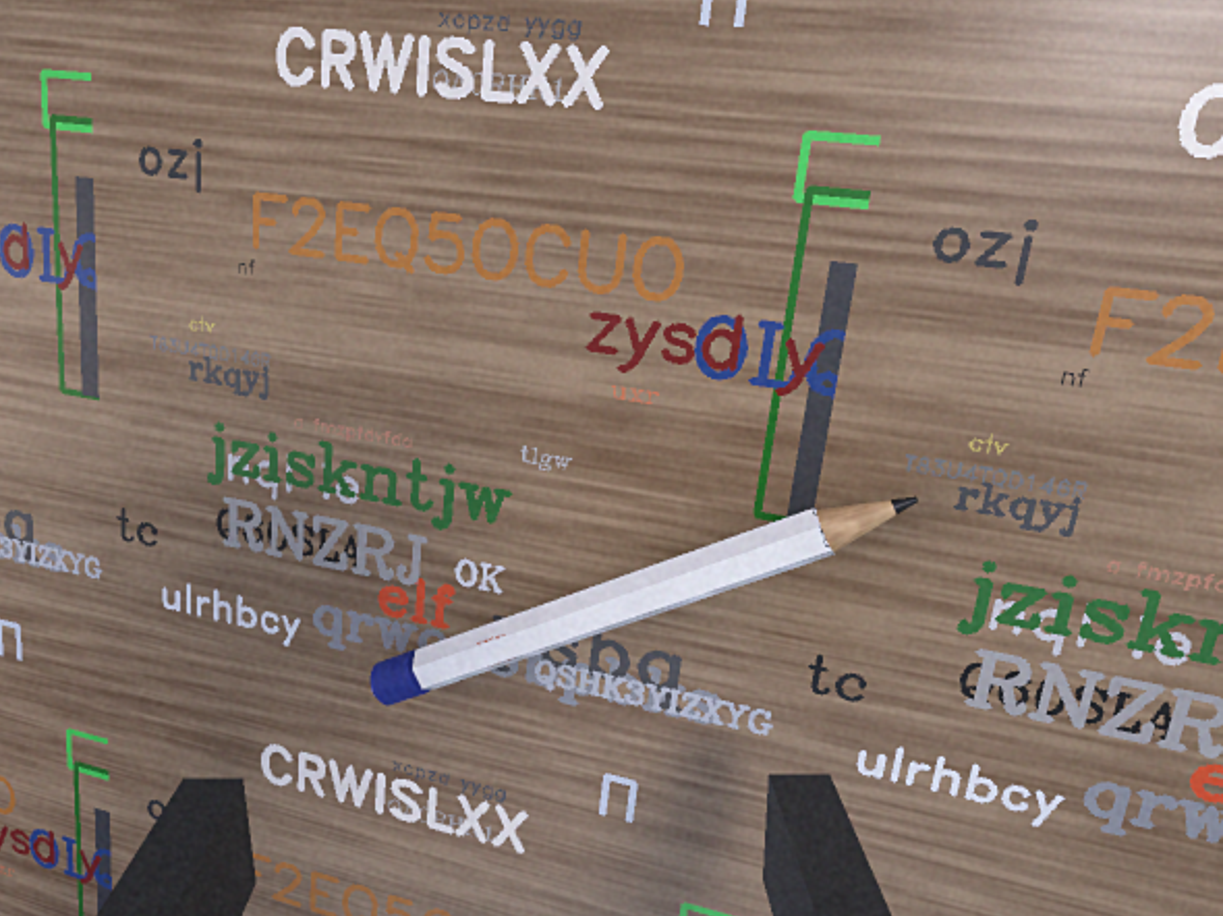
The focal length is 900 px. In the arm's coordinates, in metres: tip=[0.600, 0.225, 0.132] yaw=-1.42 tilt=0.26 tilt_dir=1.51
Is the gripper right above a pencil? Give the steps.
Pencil: pixel (631, 597)
Where the gripper would land: (578, 682)
Gap right in the image ≈ 0.013 m
Gap up in the image ≈ 0.024 m
Image right, in the arm's axes = (cos(yaw), sin(yaw)) = (cos(-1.42), sin(-1.42)) = (0.150, -0.989)
Image up, in the arm's axes = (-sin(yaw), cos(yaw)) = (0.989, 0.150)
Move = gap right * image right + gap up * image up = 0.013 * (0.150, -0.989) + 0.024 * (0.989, 0.150) = (0.026, -0.009) m
Target = tip + move = (0.600, 0.225) + (0.026, -0.009) = (0.626, 0.216) m
Length of the move = sqrt(0.026^2 + (-0.009)^2) = 0.028 m
Lined up (within 0.02 m)? 0.028 >= 0.02, so no
